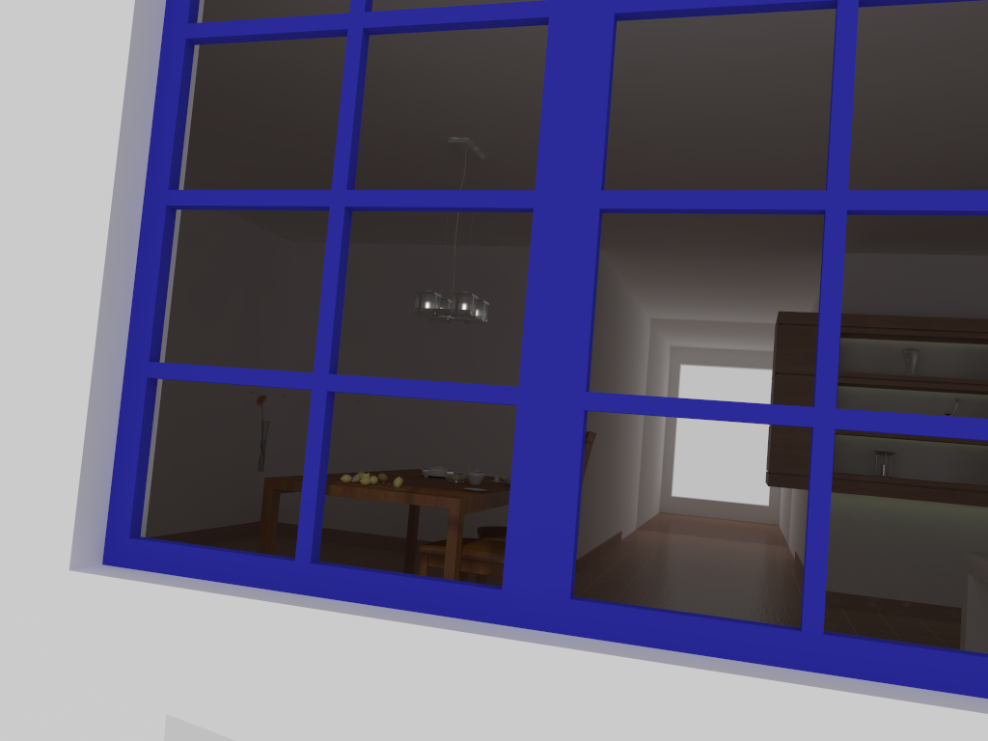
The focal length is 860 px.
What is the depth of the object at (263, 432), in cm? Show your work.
Edges: (262, 394), (264, 471)
True size ~ 36.5 cm
Size in the image = sqrt((264 - 262)**2 + (471 - 394)**2) = 77 px
Depth = focal length * true size / size in the image = 860 * 36.5 / 77 = 407.7 cm
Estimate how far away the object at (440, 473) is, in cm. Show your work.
Edges: (422, 472), (458, 477)
True size ~ 20.3 cm
Size in the image = sqrt((458 - 422)**2 + (477 - 472)**2) = 36 px
Depth = focal length * true size / size in the image = 860 * 20.3 / 36 = 484.9 cm
